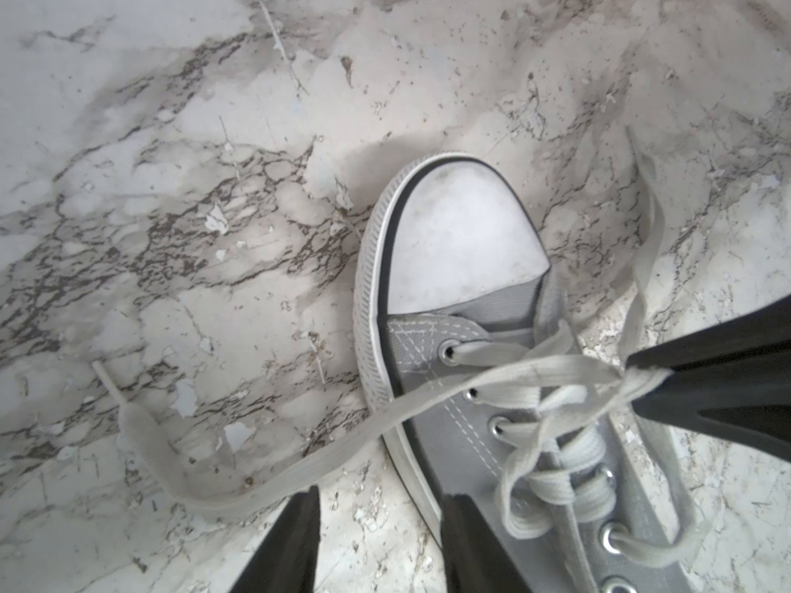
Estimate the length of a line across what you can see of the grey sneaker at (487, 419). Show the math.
Physical size ≈ 8.0 cm
Edges: (393, 460), (611, 367)
Size in the image = sqrt((611 - 393)^2 + (460 - 367)^2) = 237 px
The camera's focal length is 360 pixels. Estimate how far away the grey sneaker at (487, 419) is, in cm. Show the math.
Depth = focal length * physical size / size in the image = 360 * 8.0 / 237 = 12.2 cm
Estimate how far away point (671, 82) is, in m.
0.24
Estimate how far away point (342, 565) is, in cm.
14.1
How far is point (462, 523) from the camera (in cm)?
8.2
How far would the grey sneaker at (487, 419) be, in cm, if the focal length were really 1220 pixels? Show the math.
Depth = focal length * physical size / size in the image = 1220 * 8.0 / 237 = 41.2 cm
